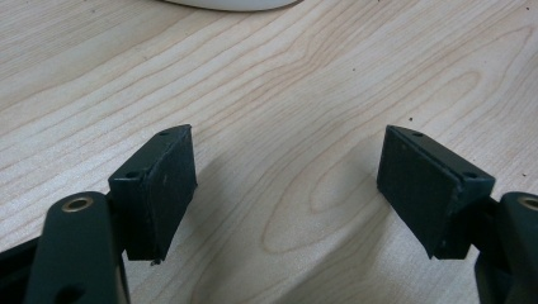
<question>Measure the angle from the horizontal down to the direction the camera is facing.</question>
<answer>65°</answer>
